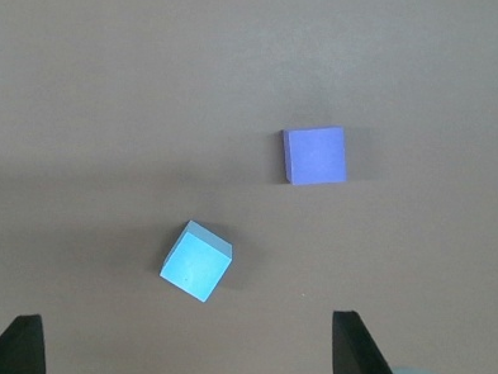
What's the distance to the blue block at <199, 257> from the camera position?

0.544 m.

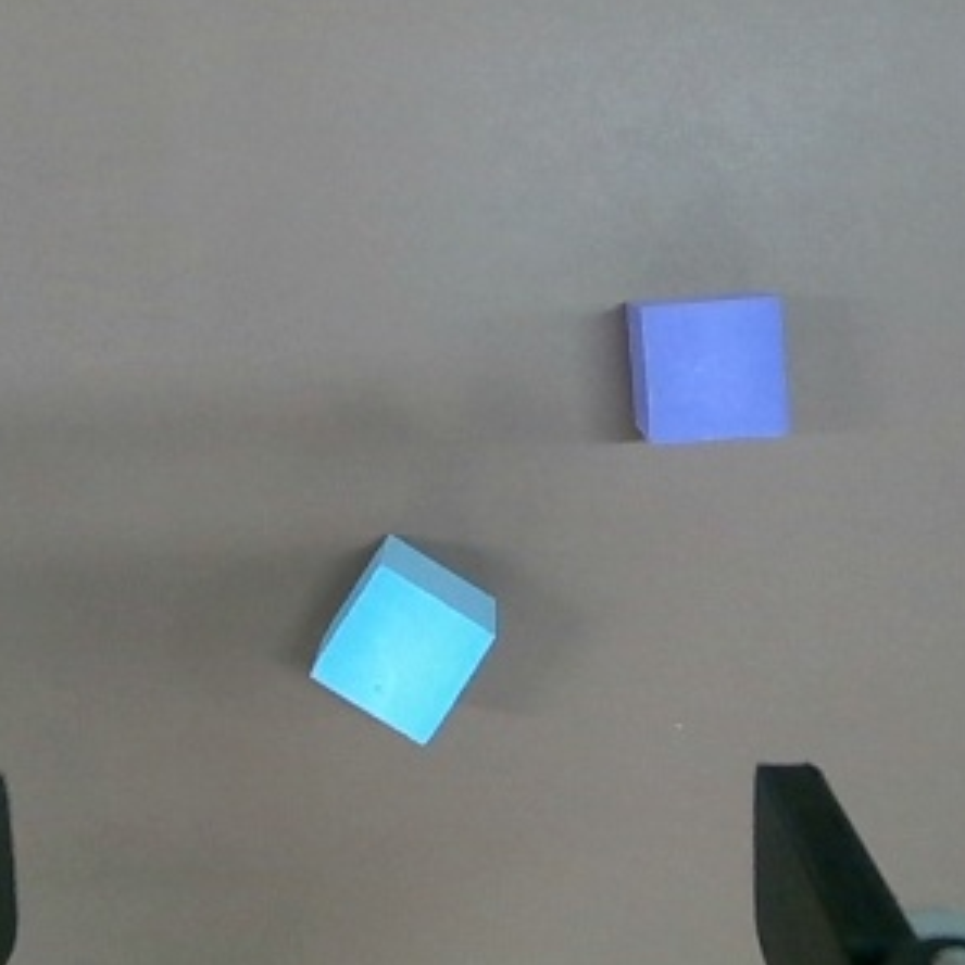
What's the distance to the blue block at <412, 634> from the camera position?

0.545 m.

